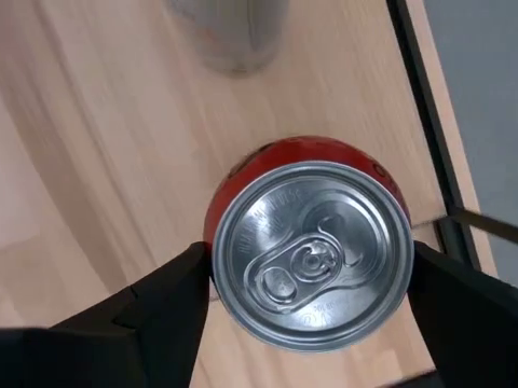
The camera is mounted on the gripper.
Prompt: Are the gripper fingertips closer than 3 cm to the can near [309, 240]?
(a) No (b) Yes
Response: (b)

